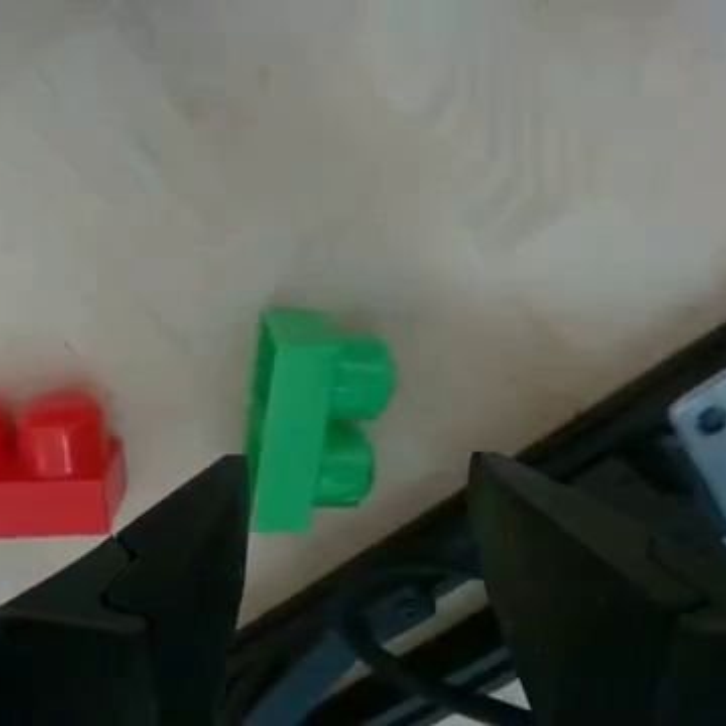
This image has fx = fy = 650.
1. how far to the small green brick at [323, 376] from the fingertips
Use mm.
78 mm
